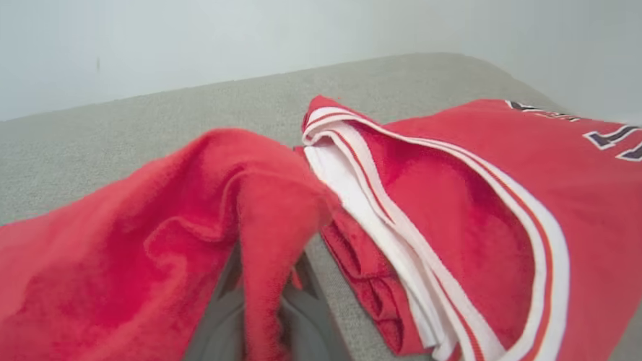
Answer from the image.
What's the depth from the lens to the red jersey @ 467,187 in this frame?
19.7 centimetres
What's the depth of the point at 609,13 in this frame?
66.9 centimetres
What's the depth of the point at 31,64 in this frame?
48.8 centimetres
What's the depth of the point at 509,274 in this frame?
15.7 centimetres
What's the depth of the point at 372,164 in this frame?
20.4 centimetres
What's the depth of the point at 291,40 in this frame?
56.9 centimetres
